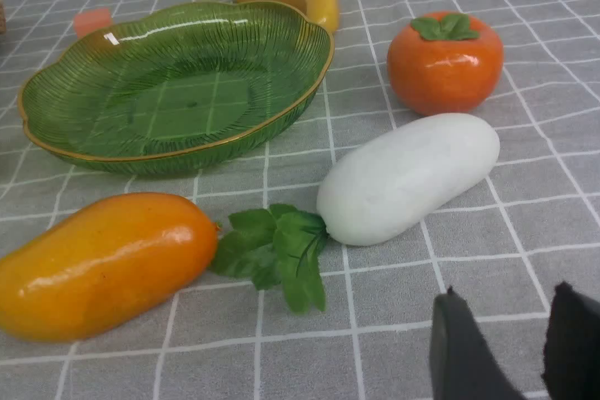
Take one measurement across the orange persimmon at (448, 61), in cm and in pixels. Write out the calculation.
Actual span ≈ 7.7 cm
Edge pixels: (386, 67), (503, 57)
Span in pixels = sqrt((503 - 386)^2 + (67 - 57)^2) = 117 px
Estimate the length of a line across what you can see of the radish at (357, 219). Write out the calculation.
Actual span ≈ 16.6 cm
Edge pixels: (247, 278), (499, 144)
Span in pixels = sqrt((499 - 247)^2 + (278 - 144)^2) = 285 px
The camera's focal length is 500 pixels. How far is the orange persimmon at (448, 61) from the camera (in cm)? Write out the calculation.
Depth = focal length * actual span / span in pixels = 500 * 7.7 / 117 = 32.9 cm
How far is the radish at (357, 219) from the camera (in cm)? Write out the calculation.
Depth = focal length * actual span / span in pixels = 500 * 16.6 / 285 = 29.1 cm
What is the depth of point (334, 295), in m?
0.267
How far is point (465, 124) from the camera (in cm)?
29.6
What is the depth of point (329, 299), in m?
0.266
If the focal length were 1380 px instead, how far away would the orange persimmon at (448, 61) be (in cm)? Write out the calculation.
Depth = focal length * actual span / span in pixels = 1380 * 7.7 / 117 = 90.8 cm
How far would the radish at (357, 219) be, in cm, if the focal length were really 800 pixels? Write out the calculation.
Depth = focal length * actual span / span in pixels = 800 * 16.6 / 285 = 46.6 cm
